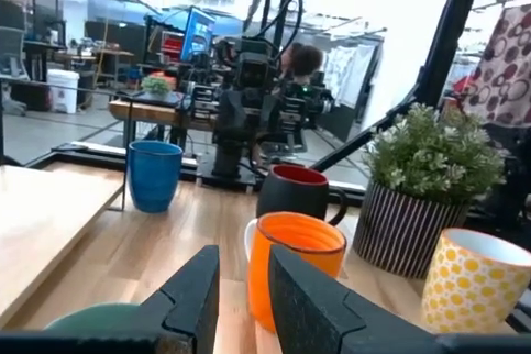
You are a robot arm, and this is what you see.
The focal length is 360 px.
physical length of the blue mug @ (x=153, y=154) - 12.0 cm
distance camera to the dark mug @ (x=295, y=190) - 48.5 cm
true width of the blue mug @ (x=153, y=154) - 7.8 cm
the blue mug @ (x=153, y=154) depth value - 54.4 cm
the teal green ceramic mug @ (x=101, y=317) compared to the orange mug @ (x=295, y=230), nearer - The teal green ceramic mug
